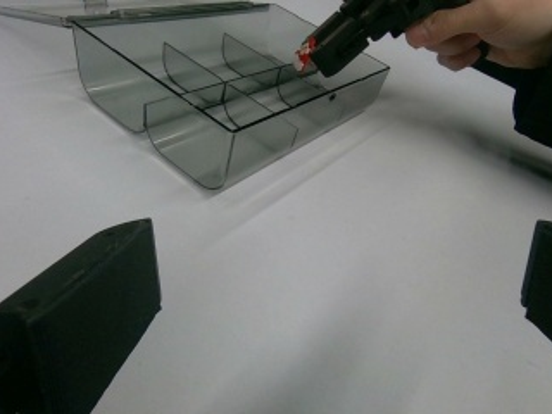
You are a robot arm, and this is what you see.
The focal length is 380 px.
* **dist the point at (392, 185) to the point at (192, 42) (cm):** 18.1
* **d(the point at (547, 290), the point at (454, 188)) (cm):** 21.5
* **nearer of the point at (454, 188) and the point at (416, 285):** point at (416, 285)
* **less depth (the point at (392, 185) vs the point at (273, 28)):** point at (392, 185)
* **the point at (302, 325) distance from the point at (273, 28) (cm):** 27.6
